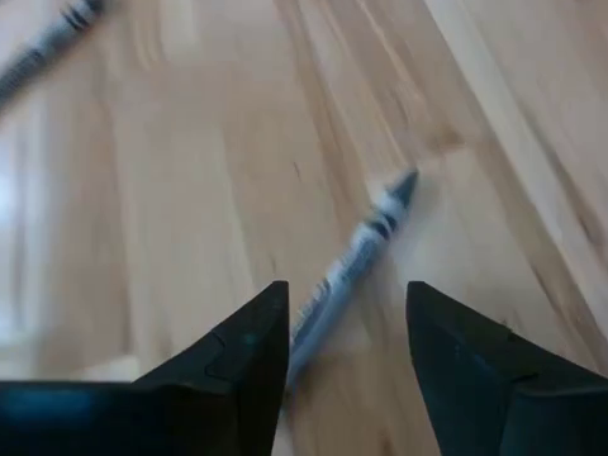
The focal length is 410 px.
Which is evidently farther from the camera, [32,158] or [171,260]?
[32,158]

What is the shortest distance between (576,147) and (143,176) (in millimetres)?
147

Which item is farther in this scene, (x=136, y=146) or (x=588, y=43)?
(x=136, y=146)

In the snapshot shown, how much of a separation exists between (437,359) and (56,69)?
0.204 meters

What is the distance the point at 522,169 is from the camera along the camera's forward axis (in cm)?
12.1

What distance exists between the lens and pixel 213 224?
142 millimetres

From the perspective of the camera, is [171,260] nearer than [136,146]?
Yes

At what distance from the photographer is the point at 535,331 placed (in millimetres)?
106

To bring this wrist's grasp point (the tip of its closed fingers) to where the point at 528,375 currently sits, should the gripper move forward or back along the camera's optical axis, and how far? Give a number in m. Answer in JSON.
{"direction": "back", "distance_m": 0.050}

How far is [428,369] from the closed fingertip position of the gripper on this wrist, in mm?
28

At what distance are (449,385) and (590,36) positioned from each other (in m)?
0.124

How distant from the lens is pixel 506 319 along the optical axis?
0.109 m

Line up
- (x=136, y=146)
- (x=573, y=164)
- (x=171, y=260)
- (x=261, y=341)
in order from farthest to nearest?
(x=136, y=146) → (x=171, y=260) → (x=573, y=164) → (x=261, y=341)

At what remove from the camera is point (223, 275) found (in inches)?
5.30

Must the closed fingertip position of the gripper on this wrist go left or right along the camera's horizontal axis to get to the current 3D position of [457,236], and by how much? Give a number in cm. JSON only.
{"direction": "right", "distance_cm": 3.2}

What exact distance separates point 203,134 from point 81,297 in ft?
0.238

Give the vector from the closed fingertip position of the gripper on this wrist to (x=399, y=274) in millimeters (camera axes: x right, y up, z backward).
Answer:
(15, 6, -11)

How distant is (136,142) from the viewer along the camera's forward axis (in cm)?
16.3

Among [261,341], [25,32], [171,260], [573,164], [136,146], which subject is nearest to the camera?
[261,341]

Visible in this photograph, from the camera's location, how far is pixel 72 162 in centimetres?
16.8

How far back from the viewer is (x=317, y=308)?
122mm

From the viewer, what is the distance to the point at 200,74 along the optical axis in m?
0.167

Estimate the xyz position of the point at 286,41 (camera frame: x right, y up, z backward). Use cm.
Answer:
(-0.7, 7.3, -16.1)

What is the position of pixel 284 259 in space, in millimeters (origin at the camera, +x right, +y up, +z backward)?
(-6, -10, -131)

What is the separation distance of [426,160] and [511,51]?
49mm

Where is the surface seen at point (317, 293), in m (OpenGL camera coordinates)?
(0.004, -0.020, -0.125)
